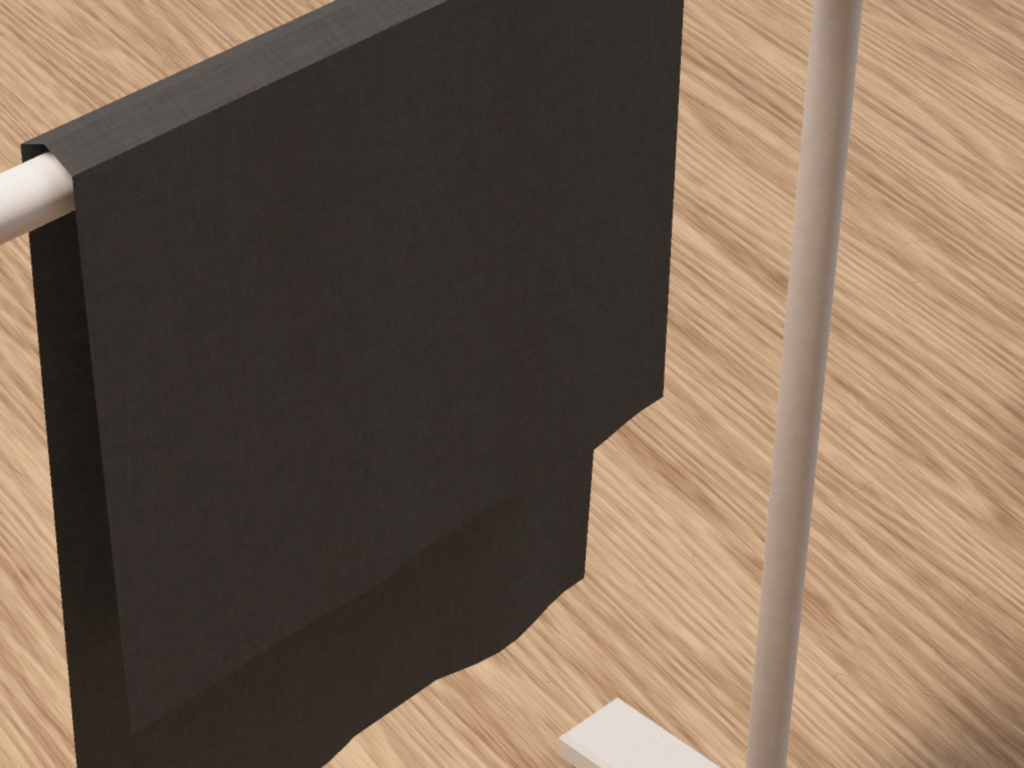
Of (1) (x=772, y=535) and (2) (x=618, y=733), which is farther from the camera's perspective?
(2) (x=618, y=733)

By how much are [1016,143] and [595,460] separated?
0.314 metres

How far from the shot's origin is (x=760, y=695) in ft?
3.131

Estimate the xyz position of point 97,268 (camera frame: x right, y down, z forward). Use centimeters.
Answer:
(-8.8, -2.5, 63.0)

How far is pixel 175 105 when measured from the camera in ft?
2.076

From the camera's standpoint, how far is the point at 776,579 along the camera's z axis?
3.031 ft

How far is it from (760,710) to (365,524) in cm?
26.2

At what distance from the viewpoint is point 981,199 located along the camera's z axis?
1.335 meters

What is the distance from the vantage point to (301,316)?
686mm

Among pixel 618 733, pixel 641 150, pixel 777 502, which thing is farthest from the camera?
pixel 618 733

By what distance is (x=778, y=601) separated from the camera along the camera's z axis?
929 mm

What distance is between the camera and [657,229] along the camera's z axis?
30.56 inches

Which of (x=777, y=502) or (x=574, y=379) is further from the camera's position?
(x=777, y=502)

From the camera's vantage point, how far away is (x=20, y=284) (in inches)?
49.93

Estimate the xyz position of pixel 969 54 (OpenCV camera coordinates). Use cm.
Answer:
(22.2, -16.0, 143.8)

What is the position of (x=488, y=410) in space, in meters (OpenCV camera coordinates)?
(-0.006, 0.007, 0.756)

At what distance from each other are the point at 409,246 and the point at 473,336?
4.4 cm

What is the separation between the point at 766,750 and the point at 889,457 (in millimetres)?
243

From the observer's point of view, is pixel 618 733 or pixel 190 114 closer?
pixel 190 114

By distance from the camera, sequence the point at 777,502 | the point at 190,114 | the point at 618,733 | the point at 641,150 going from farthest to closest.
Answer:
the point at 618,733 → the point at 777,502 → the point at 641,150 → the point at 190,114

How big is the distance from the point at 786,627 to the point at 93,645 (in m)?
0.289

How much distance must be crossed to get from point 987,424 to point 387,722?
297 mm

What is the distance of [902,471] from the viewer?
1.175 metres
